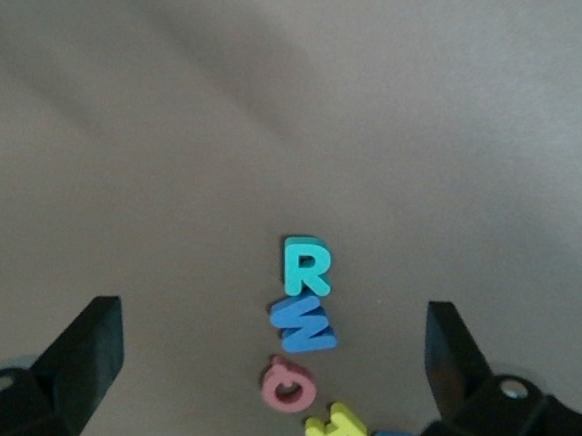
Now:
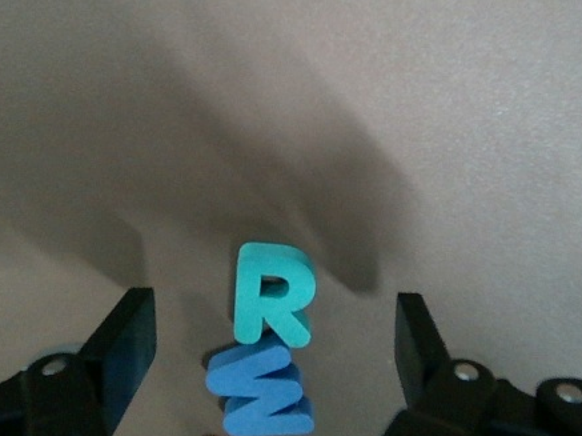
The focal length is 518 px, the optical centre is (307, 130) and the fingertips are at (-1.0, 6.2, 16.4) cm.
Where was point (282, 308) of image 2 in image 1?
[312, 273]
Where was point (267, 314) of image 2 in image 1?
[303, 277]
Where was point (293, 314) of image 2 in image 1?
[319, 276]
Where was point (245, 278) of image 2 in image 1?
[289, 257]
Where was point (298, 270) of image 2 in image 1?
[320, 250]
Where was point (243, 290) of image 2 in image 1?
[288, 264]
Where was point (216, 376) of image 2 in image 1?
[276, 317]
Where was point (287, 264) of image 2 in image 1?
[313, 248]
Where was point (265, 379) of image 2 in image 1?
[305, 316]
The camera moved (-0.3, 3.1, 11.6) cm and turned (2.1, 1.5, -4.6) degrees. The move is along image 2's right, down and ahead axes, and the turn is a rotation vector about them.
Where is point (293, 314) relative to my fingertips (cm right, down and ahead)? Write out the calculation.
Same point in image 1: (319, 276)
Lens distortion: small, but the point shifts too little to triangulate reliably
Estimated depth ≈ 16.4 cm
Right of the camera = (x - centre x) × depth / focal length = (293 - 307) × 16.4 / 518 = -0.4 cm
Down from the camera = (y - centre y) × depth / focal length = (314 - 130) × 16.4 / 518 = 5.8 cm
From the fingertips = (right, down, depth) - fingertips = (-0.4, 5.8, 16.4) - (-1.0, 6.2, 16.4) = (0.6, -0.4, 0.0) cm
Between the fingers? yes
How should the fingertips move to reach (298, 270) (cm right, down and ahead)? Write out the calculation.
Same point in image 1: (320, 250)
Lens distortion: small
Corrected for the turn = (320, 250) rotated by (-2.1, -1.5, 4.6) degrees = (296, 270)
Shift in x = 296 - 298 = -2 px, too small to triangulate
Estimated depth ≈ 15.9 cm
Right of the camera = (x - centre x) × depth / focal length = (298 - 307) × 15.9 / 518 = -0.3 cm
Down from the camera = (y - centre y) × depth / focal length = (270 - 130) × 15.9 / 518 = 4.3 cm
From the fingertips = (right, down, depth) - fingertips = (-0.3, 4.3, 15.9) - (-1.0, 6.2, 16.4) = (0.7, -1.9, -0.5) cm
Between the fingers? no
